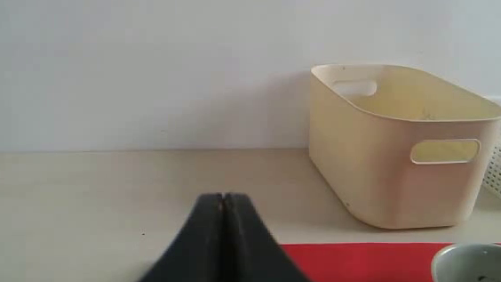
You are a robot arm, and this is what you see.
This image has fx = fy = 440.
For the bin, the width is 24 centimeters.
